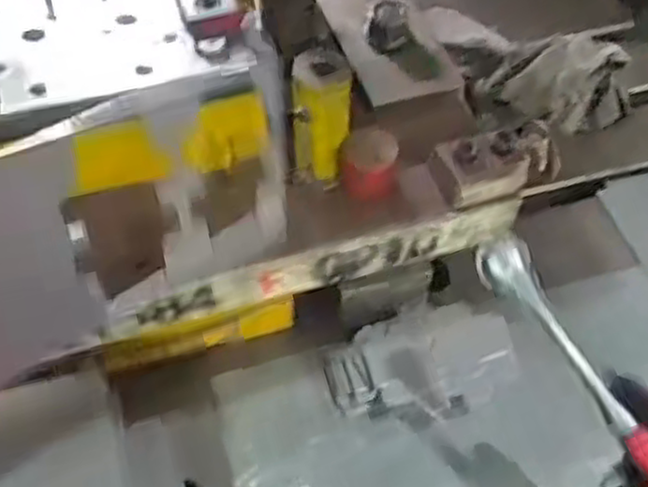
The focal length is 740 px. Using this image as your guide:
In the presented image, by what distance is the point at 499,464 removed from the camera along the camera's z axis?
0.576 m

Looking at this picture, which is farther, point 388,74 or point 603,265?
point 603,265

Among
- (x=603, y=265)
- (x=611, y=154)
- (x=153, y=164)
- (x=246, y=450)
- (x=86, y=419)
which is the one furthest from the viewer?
(x=611, y=154)

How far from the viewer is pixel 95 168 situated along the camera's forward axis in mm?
347

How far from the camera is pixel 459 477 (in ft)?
1.845

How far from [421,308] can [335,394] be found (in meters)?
0.099

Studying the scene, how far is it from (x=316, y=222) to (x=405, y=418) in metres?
0.171

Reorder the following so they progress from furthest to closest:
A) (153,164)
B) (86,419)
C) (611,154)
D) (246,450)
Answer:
1. (611,154)
2. (246,450)
3. (86,419)
4. (153,164)

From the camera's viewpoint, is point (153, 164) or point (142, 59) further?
point (142, 59)

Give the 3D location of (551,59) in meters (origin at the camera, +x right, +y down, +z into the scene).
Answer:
(0.234, -0.189, 0.753)

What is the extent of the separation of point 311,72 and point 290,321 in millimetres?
221

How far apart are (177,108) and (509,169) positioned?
0.271m

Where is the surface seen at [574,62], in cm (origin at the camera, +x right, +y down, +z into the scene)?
(25.5, -18.4, 74.4)

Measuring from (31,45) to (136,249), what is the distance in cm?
22.6

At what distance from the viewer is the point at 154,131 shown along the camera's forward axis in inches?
14.37

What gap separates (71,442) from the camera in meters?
0.507

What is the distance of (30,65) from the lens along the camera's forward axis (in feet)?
1.679

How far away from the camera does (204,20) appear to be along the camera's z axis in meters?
0.533

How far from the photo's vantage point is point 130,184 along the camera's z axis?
368 mm

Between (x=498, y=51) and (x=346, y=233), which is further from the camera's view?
(x=498, y=51)

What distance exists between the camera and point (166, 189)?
38.7 centimetres

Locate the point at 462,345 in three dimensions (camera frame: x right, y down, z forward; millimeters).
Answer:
(109, 80, 583)

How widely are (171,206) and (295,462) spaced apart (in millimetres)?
266
